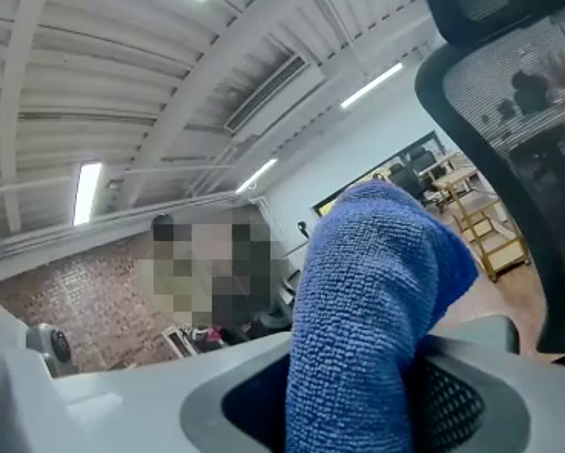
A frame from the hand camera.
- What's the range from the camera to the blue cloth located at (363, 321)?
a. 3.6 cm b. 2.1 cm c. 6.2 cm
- c
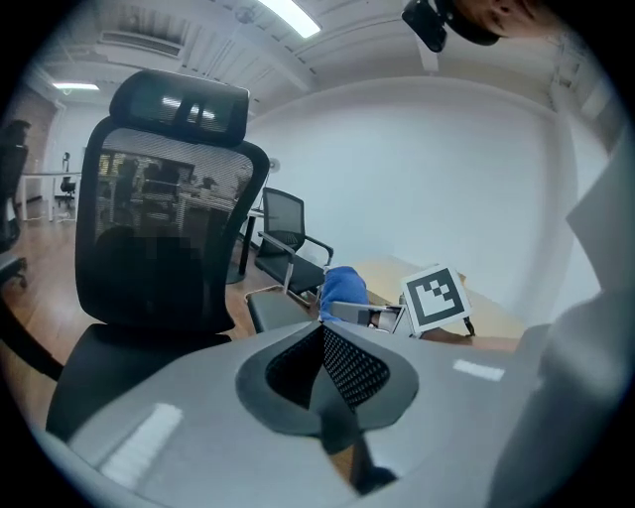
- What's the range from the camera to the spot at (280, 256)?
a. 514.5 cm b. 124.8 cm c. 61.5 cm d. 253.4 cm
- b
